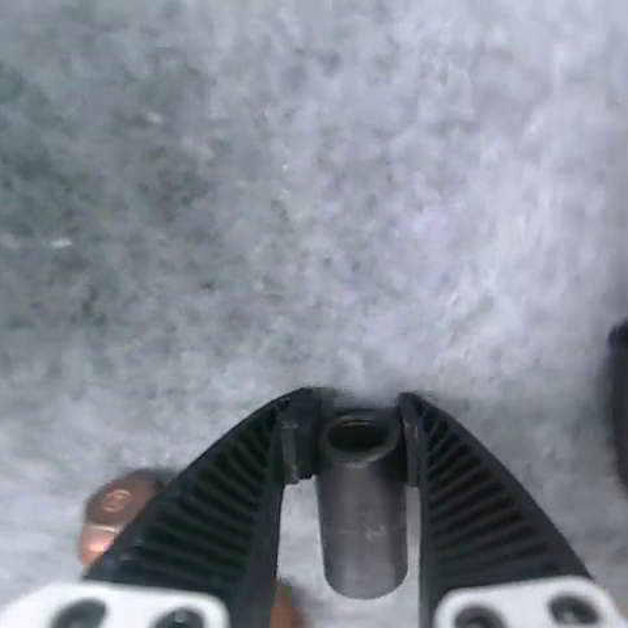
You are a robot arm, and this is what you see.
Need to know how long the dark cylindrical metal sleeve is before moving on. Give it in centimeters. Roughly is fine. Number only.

4

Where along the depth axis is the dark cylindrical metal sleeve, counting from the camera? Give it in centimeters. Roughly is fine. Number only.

11

